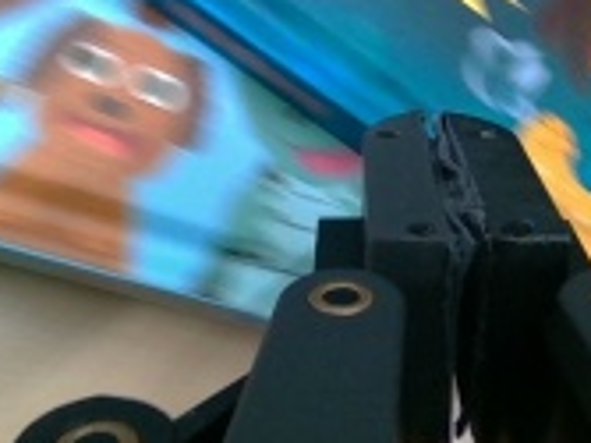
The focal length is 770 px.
the spot at (x=132, y=324) depth value: 13.0 cm.
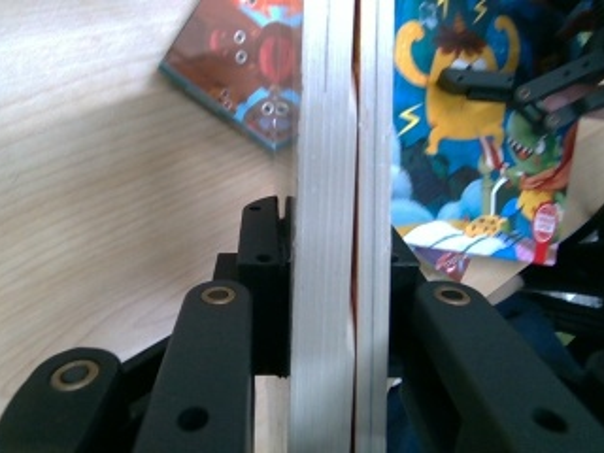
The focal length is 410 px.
the spot at (x=369, y=248) depth value: 7.3 cm.
